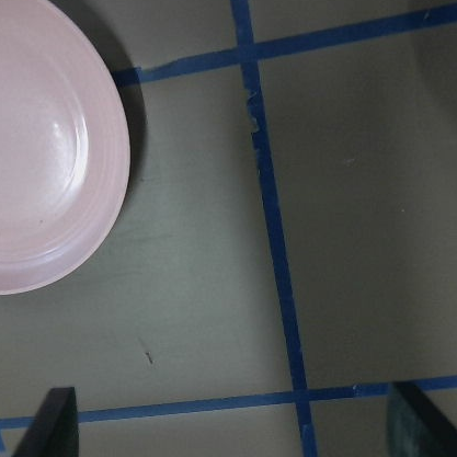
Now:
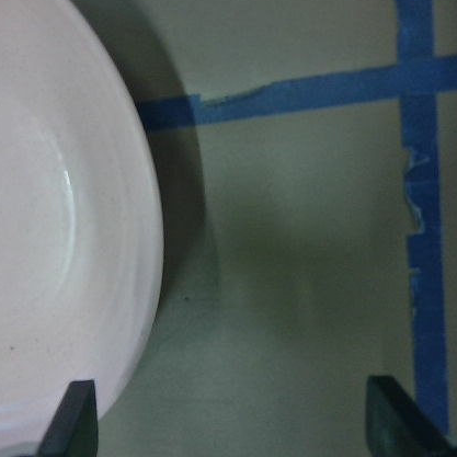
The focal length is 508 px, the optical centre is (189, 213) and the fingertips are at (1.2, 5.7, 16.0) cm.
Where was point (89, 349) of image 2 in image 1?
[88, 214]
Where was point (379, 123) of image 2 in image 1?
[232, 77]
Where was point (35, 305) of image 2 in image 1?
[54, 194]
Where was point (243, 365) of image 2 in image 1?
[175, 214]
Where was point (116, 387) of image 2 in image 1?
[106, 229]
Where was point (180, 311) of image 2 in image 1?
[139, 187]
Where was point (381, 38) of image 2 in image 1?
[229, 35]
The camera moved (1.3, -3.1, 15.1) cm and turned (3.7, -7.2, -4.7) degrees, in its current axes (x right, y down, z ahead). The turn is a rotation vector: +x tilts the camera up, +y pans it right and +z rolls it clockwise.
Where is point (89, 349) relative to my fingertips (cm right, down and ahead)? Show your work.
Same point in image 1: (88, 214)
Lens distortion: small
Without the rotation = (88, 214) rotated by (-3.7, 7.2, 4.7) degrees = (152, 241)
Parallax in y = 241 - 349 = -108 px
Pixels from centre = 241 - 213 = 28 px
Depth = (focal length * move down - pixels from centre * move ahead) / parallax = (508 * (-3.1) - 28 * 15.1) / (-108) = (-1574.8 - 422.8) / (-108) = -1997.6 / (-108) = 18.5 cm
Right of the camera = (x - centre x) * depth / focal length = (89 - 189) * 18.5 / 508 = -3.6 cm
Down from the camera = (y - centre y) * depth / focal length = (349 - 213) * 18.5 / 508 = 5.0 cm
Offset = (right, down, depth) - fingertips = (-3.6, 5.0, 18.5) - (1.2, 5.7, 16.0) = (-4.8, -0.7, 2.5) cm
Is that point where the fingertips would close? no
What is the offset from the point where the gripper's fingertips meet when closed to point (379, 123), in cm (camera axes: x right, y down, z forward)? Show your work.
Same point in image 1: (232, 77)
Lens distortion: small
Without the rotation = (232, 77) rotated by (-3.7, 7.2, 4.7) degrees = (306, 116)
Parallax in x = 306 - 379 = -73 px
Pixels from centre = 306 - 189 = 117 px
Depth = (focal length * move right - pixels from centre * move ahead) / parallax = (508 * 1.3 - 117 * 15.1) / (-73) = (660.4 - 1766.7) / (-73) = -1106.3 / (-73) = 15.2 cm
Right of the camera = (x - centre x) * depth / focal length = (379 - 189) * 15.2 / 508 = 5.7 cm
Down from the camera = (y - centre y) * depth / focal length = (123 - 213) * 15.2 / 508 = -2.7 cm
Offset = (right, down, depth) - fingertips = (5.7, -2.7, 15.2) - (1.2, 5.7, 16.0) = (4.5, -8.4, -0.8) cm
Is that point where the fingertips would close? no
